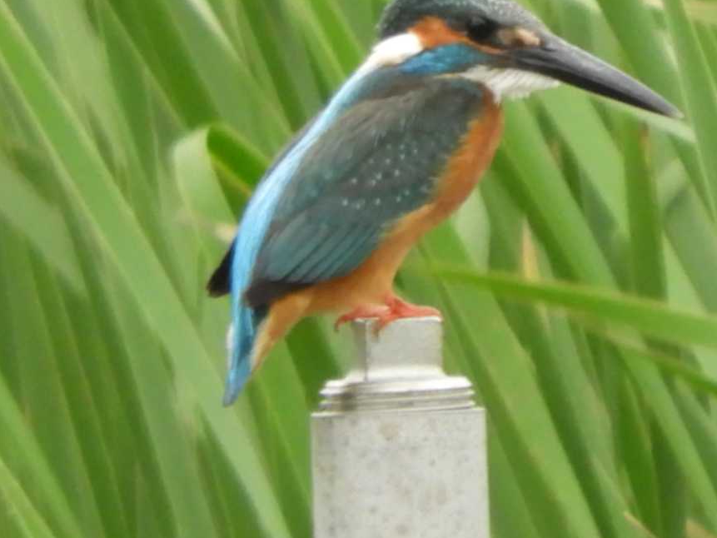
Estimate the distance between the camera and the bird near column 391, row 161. 75.8 cm
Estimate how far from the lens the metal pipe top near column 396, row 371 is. 73.1 cm
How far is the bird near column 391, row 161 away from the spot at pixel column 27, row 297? 17.6 cm
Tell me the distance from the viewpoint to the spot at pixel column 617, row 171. 88.6 cm
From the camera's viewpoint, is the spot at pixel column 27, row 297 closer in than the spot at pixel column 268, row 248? no
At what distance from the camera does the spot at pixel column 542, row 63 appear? 77.6 cm
